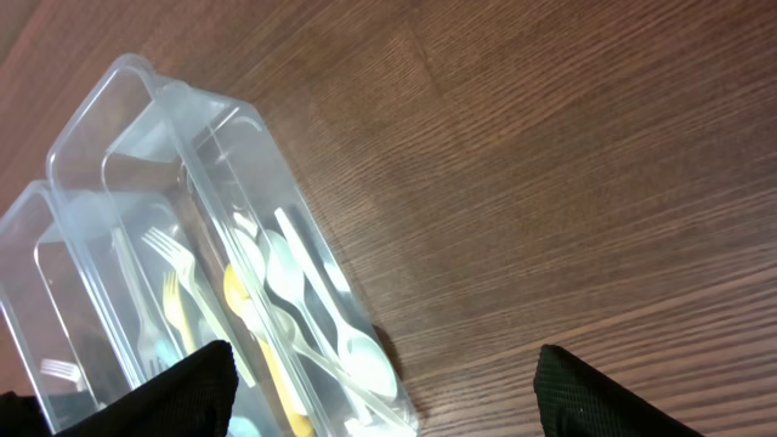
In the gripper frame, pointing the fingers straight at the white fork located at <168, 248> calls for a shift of 208 mm to the left and 111 mm down.
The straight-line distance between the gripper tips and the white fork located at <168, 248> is 347 mm.
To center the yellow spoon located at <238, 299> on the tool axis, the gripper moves 126 mm to the left and 131 mm down.
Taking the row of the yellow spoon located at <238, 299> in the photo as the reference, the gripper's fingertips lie below it.
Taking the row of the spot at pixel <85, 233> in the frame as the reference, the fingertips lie below it.
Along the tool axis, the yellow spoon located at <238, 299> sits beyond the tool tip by 202 mm.
